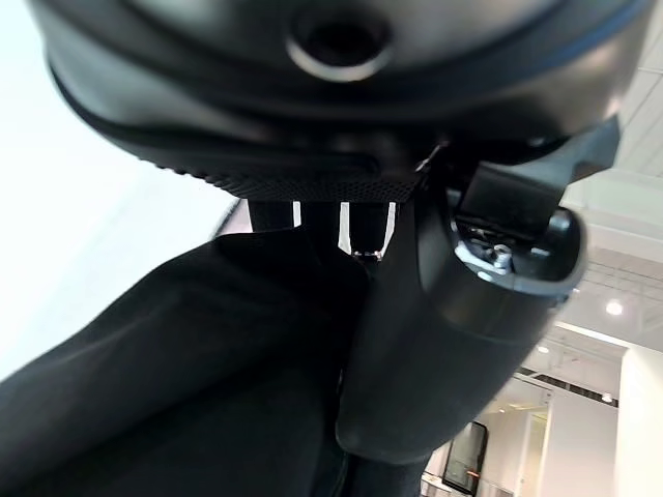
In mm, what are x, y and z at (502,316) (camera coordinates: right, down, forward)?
(30, 11, 61)

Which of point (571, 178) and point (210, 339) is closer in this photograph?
point (571, 178)

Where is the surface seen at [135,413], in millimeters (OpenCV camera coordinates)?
(-51, 37, 76)

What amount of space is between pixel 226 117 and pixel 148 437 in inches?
3.05

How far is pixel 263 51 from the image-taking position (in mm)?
49

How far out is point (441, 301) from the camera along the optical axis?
64 mm

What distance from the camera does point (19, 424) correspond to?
0.233 feet

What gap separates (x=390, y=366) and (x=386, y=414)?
18 mm

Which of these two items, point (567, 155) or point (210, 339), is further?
point (210, 339)

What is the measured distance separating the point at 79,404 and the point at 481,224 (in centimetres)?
10.1

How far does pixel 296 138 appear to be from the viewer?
0.194ft

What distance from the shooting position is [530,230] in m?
0.064

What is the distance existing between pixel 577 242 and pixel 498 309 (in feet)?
0.075

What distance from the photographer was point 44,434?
71 mm

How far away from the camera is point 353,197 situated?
92 mm

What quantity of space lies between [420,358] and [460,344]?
0.035ft

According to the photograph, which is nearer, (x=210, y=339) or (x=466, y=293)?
(x=466, y=293)

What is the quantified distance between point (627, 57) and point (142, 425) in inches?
4.85

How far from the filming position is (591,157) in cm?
6.4

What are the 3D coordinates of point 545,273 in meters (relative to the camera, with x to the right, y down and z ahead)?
(0.039, 0.002, 0.062)

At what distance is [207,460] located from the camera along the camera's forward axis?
0.255 ft
